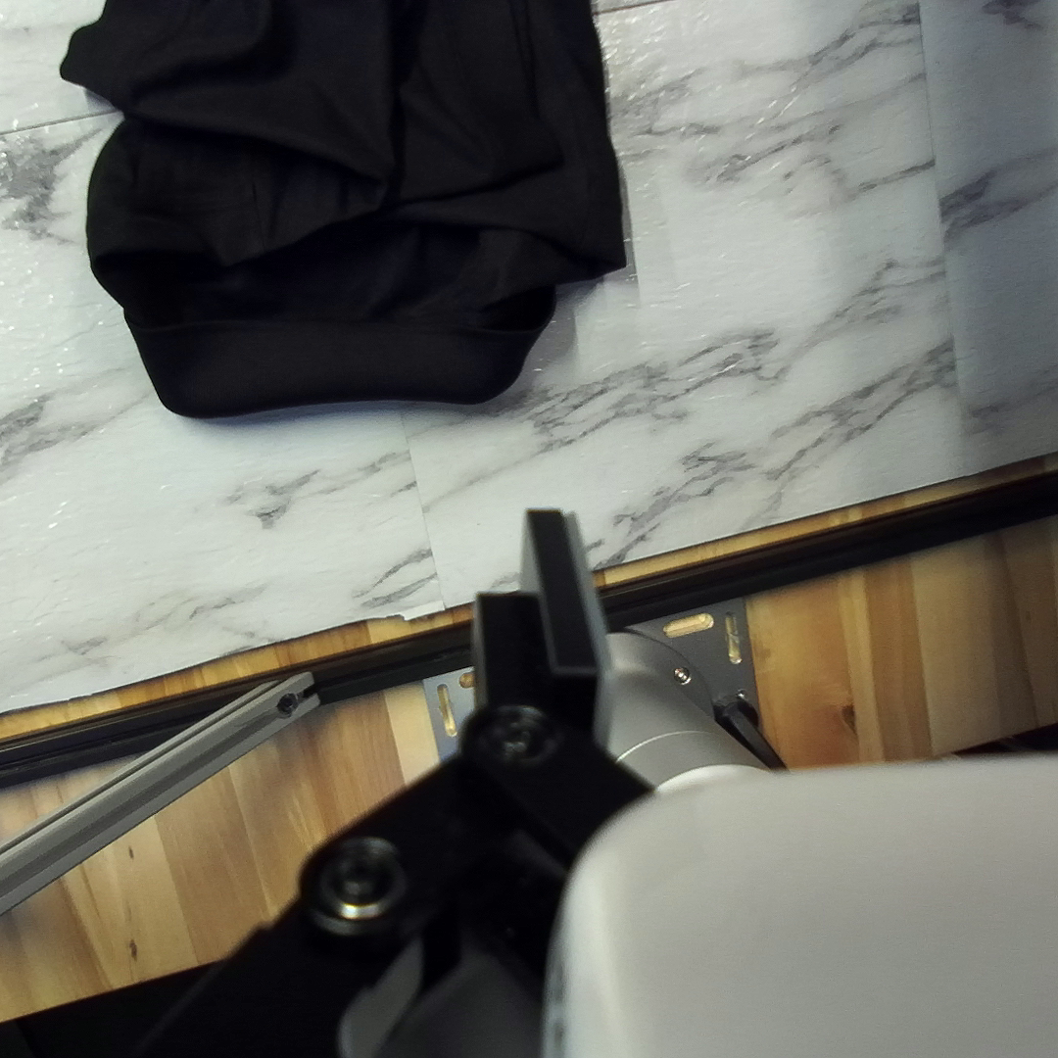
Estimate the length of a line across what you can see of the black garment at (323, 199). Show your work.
Physical size ≈ 25.1 cm
Endpoints: (89, 212), (617, 183)
Size in the image = √((617 - 89)² + (212 - 183)²) = 529 px
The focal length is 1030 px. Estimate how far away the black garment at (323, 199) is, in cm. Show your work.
Distance = focal length × physical size / size in the image = 1030 × 25.1 / 529 = 48.9 cm
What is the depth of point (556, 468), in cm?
55.0
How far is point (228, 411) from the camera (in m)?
0.494
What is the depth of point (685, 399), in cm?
55.3
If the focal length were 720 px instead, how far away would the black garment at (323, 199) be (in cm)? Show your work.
Distance = focal length × physical size / size in the image = 720 × 25.1 / 529 = 34.2 cm
